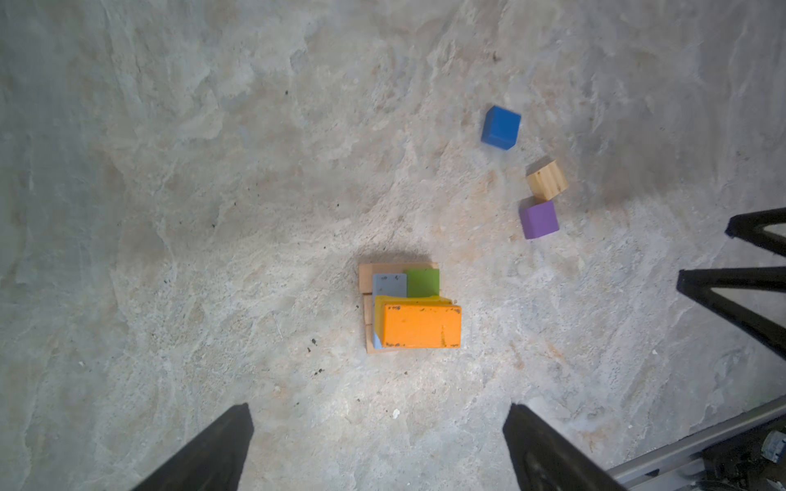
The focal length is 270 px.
Toward the orange block at [418, 326]: must the purple cube at [538, 217] shift left or right in the frame? left
Which way, up or down in the image, would the purple cube at [538, 217] have to slide to end up at the yellow block at [430, 300]? down
To bring the purple cube at [538, 217] over to the orange block at [418, 326], does the robot need to move it down or up in the image? down
Is a gripper opening of 0.08 m wide enough to fit around the purple cube at [538, 217]? Answer yes or no. Yes.
